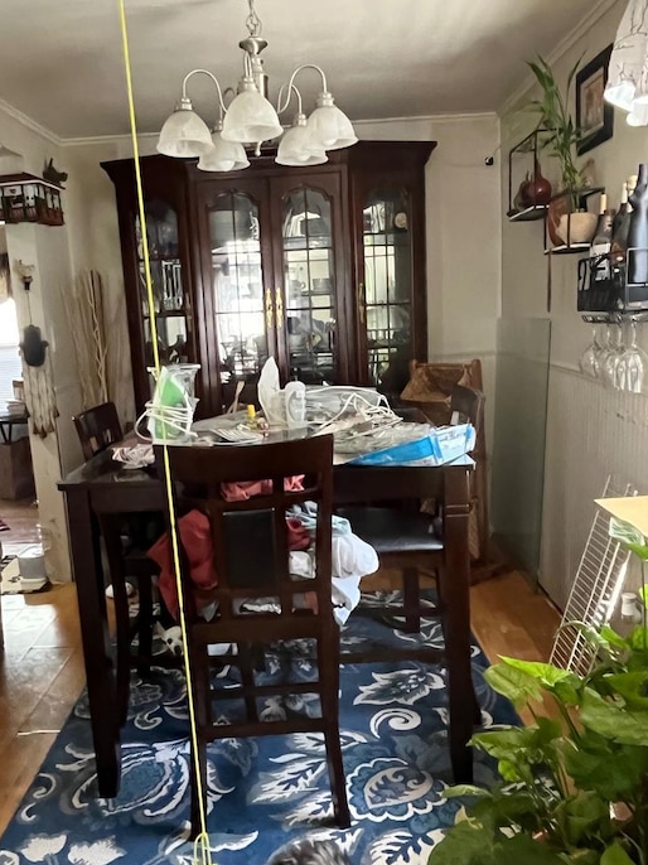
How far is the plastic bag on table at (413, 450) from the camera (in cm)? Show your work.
Opposite edges: (347, 462), (474, 448)
Real size: about 32.2 cm
Apparent size = sqrt((474 - 347)^2 + (462 - 448)^2) = 128 px
Focal length: about 780 px
Distance = focal length * real size / apparent size = 780 * 32.2 / 128 = 196.2 cm
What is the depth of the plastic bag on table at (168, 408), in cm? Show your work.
Opposite edges: (176, 364), (162, 443)
Real size: about 20.6 cm
Apparent size = sqrt((176 - 162)^2 + (443 - 364)^2) = 80 px
Distance = focal length * real size / apparent size = 780 * 20.6 / 80 = 200.9 cm
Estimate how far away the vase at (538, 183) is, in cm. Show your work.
Opposite edges: (535, 162), (540, 206)
Real size: about 16.8 cm
Apparent size = sqrt((540 - 535)^2 + (206 - 162)^2) = 44 px
Distance = focal length * real size / apparent size = 780 * 16.8 / 44 = 297.8 cm
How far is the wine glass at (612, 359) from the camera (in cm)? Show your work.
Opposite edges: (616, 323), (608, 384)
Real size: about 19.1 cm
Apparent size = sqrt((616 - 608)^2 + (384 - 323)^2) = 62 px
Distance = focal length * real size / apparent size = 780 * 19.1 / 62 = 240.3 cm
